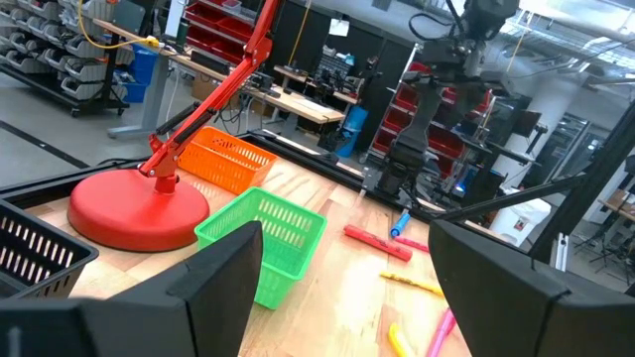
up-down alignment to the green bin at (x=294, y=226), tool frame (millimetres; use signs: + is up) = -153
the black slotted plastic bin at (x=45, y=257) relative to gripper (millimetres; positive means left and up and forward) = [+226, -85, +116]
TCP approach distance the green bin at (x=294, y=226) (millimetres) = 296
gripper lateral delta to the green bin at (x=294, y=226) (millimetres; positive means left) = +47
